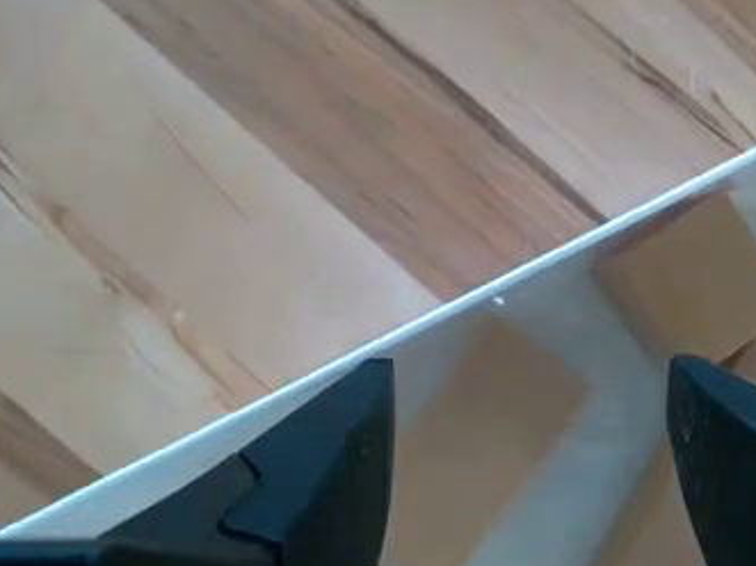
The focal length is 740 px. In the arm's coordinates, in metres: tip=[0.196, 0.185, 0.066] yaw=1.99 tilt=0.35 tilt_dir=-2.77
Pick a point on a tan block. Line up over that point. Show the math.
Tan block: pixel (690, 279)
Going straight down, the gripper lands at: (506, 329)
Offset right in the picture ≈ 0.041 m
Offset up in the picture ≈ 0.013 m
Picture right, in the arm's axes = (cos(yaw), sin(yaw)) = (cos(1.99), sin(1.99)) = (-0.407, 0.913)
Picture up, in the arm's axes = (-sin(yaw), cos(yaw)) = (-0.913, -0.407)
Move = offset right · picture right + offset up · picture up = 0.041 · (-0.407, 0.913) + 0.013 · (-0.913, -0.407) = (-0.029, 0.032) m
Goal = tip + move = (0.196, 0.185) + (-0.029, 0.032) = (0.167, 0.217) m
Length of the move = √((-0.029)² + 0.032²) = 0.043 m
Lined up before moving (within 0.02 m)? 0.043 ≥ 0.02, so no
